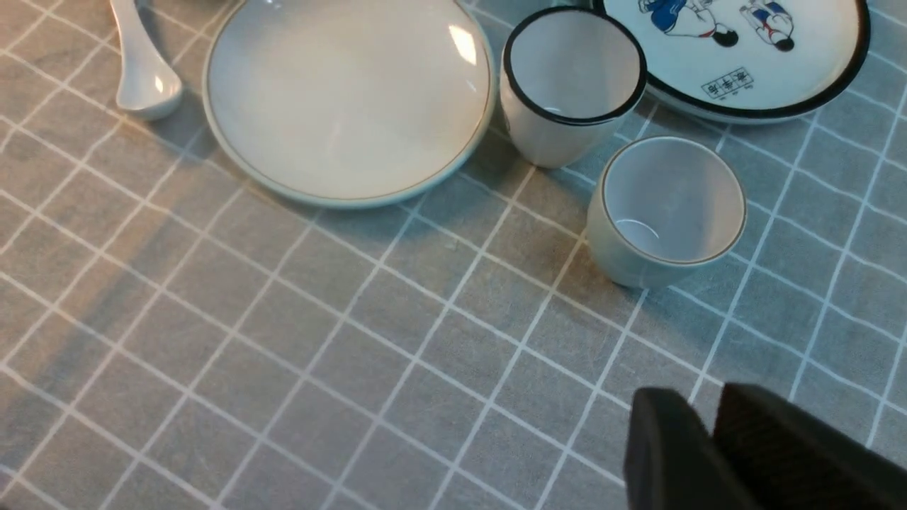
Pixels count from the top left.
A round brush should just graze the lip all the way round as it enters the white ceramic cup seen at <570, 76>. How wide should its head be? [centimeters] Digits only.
7
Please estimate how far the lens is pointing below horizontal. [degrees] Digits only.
70
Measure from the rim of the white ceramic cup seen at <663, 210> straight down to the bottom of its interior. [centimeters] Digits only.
7
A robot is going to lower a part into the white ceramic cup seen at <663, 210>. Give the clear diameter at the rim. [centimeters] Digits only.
7
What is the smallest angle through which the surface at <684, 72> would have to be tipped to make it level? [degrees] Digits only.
2
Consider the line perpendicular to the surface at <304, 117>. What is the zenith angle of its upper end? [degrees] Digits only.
6
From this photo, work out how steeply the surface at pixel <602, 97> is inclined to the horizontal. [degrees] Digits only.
53
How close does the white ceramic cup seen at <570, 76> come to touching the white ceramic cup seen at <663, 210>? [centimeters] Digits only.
1
